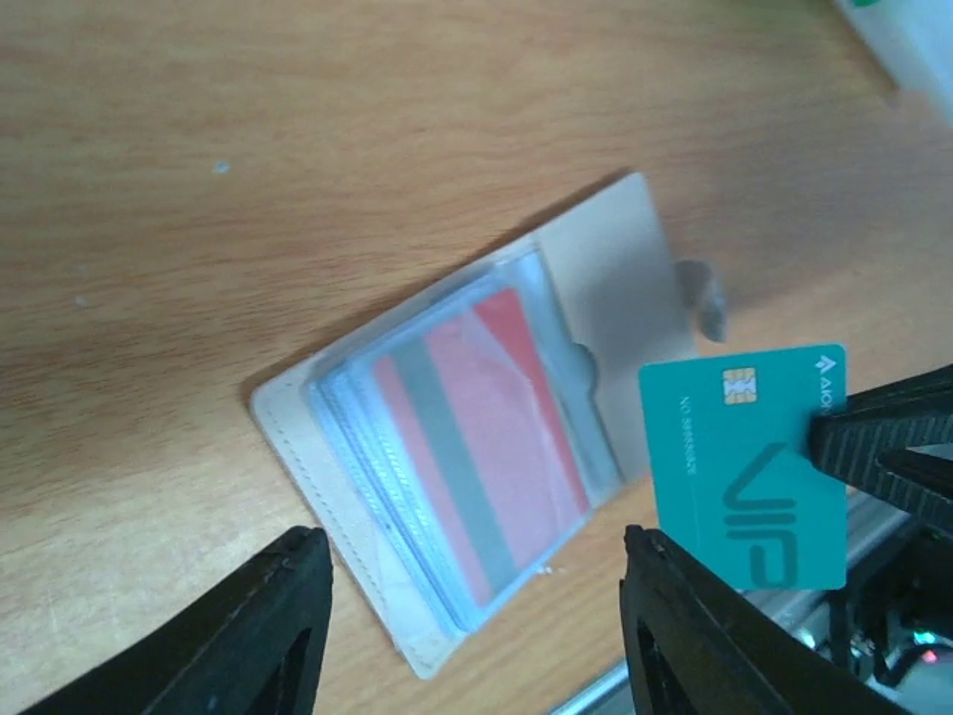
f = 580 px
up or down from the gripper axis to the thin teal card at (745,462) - down
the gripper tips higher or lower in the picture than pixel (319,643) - higher
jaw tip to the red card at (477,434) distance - 8.2 centimetres
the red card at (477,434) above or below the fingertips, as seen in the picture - above
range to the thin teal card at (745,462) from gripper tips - 10.9 centimetres
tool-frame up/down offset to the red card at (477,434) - 2.7 centimetres down
